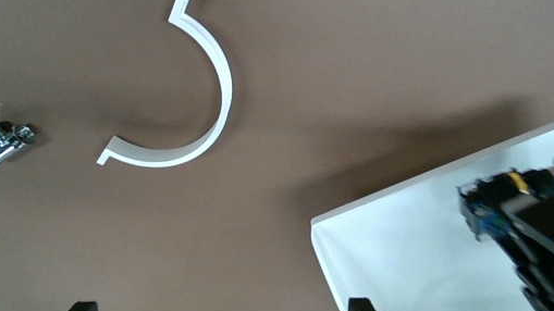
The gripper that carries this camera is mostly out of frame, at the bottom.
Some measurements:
Input: How long is a straight line from the fingertips to the white curved clip?
Output: Roughly 29.7 cm.
